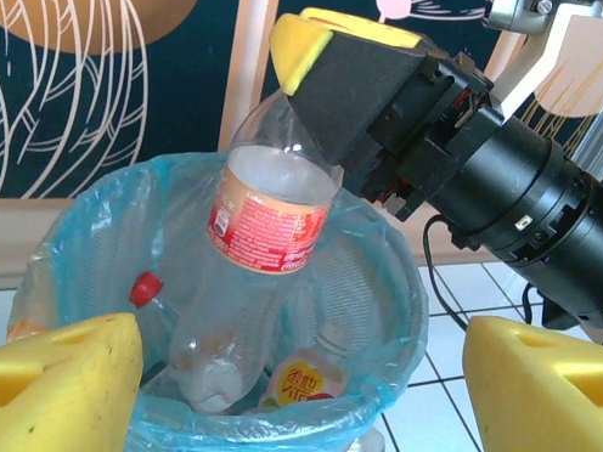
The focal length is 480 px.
How should the gripper move laterally to line up with the red label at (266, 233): to the right or to the left? Answer in JSON. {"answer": "left"}
Measured against the red cap at (147, 284), does the red label sit left or right in the frame? Answer in JSON. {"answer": "right"}
depth check: moving the red cap at (147, 284) to the red label, does it go closer to the camera or farther from it? Answer in JSON. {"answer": "closer"}
